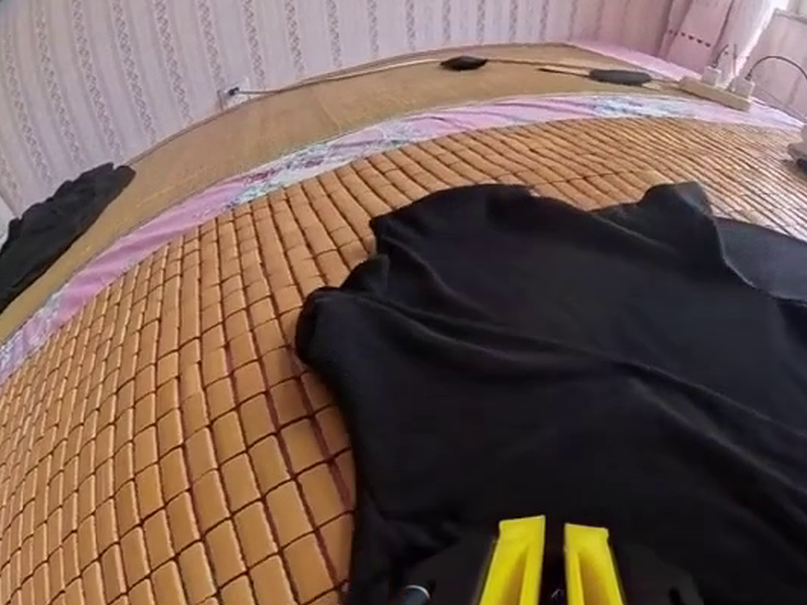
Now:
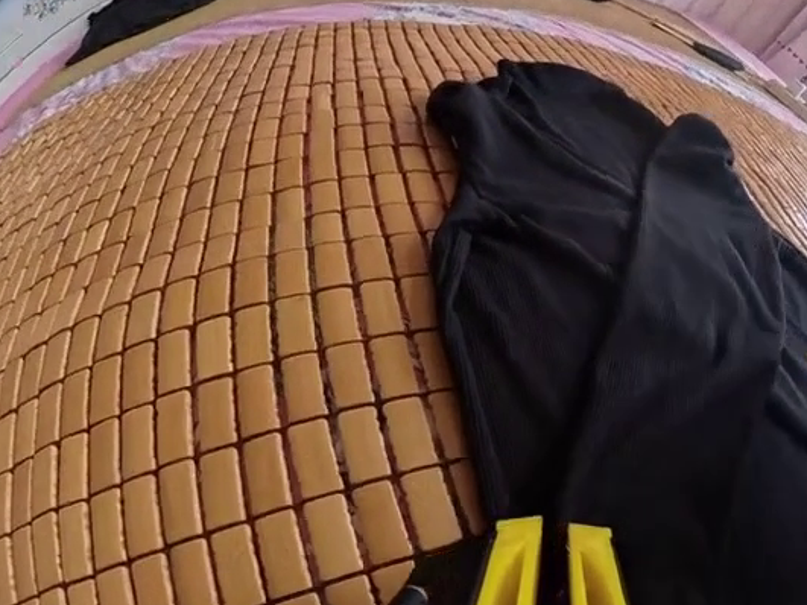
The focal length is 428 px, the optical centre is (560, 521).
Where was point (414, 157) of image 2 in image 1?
[300, 434]
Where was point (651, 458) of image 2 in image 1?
out of view
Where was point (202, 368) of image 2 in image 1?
out of view
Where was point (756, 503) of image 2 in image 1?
out of view
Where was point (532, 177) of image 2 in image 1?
[445, 414]
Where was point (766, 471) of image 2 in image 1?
out of view
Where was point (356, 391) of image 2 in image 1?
out of view
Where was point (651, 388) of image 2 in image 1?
out of view
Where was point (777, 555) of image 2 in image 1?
out of view
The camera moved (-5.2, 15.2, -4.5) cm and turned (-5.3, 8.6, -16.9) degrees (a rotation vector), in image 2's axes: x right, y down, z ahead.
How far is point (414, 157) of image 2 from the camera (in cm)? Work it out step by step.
Same point in image 1: (300, 434)
Lens distortion: too large to triangulate
Estimated depth ~ 23.8 cm
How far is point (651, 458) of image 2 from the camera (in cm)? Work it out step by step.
Same point in image 1: out of view, so can't triangulate
Estimated depth ~ 23.2 cm
